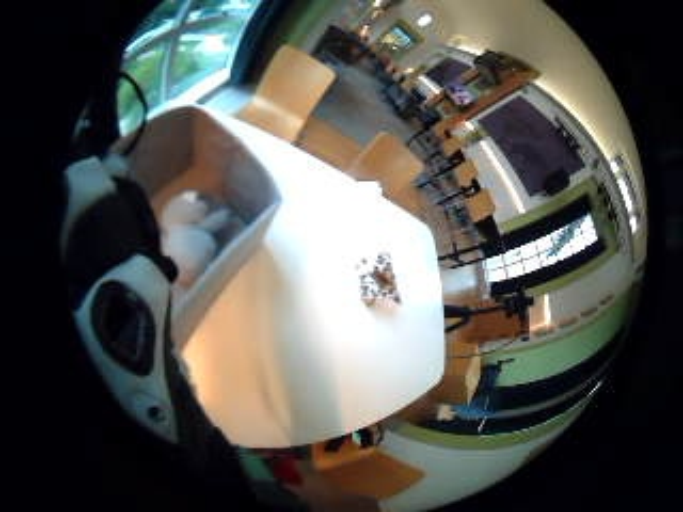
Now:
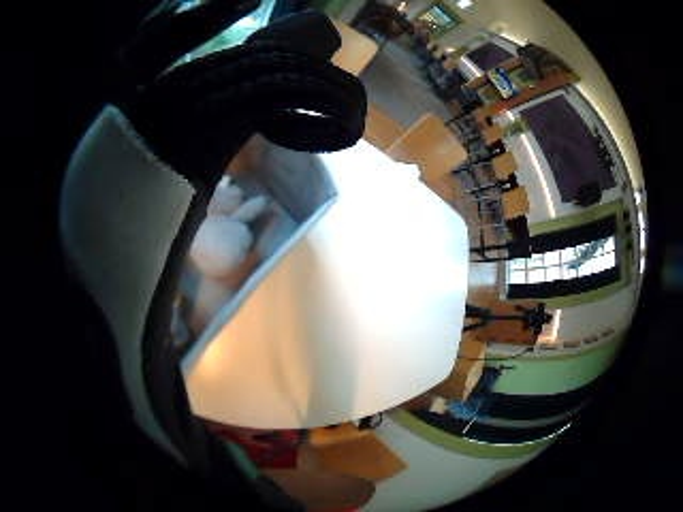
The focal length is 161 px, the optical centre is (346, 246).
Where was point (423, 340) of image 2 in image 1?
[404, 344]
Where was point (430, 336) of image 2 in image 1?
[410, 339]
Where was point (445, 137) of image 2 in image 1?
[400, 152]
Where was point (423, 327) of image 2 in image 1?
[401, 331]
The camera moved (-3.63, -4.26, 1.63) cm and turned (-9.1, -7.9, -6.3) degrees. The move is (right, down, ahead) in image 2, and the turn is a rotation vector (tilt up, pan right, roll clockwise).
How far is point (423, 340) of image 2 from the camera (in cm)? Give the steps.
Same point in image 1: (404, 344)
Lens distortion: too large to triangulate
Depth ≈ 42.9 cm
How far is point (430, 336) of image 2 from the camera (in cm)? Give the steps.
Same point in image 1: (410, 339)
Lens distortion: too large to triangulate
Depth ≈ 44.4 cm
